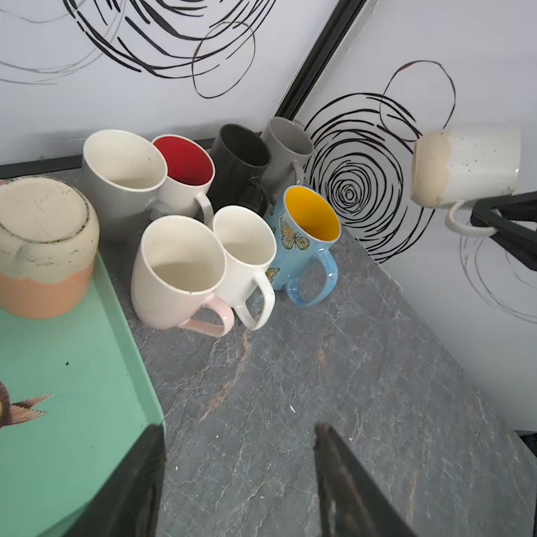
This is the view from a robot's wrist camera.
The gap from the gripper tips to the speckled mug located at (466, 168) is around 34.8 cm.
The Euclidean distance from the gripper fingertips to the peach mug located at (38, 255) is 21.9 cm.
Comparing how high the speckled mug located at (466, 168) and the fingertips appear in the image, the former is higher.
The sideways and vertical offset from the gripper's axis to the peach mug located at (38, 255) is 15.3 cm left and 2.4 cm down.
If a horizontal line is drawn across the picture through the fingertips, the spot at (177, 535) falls below it.
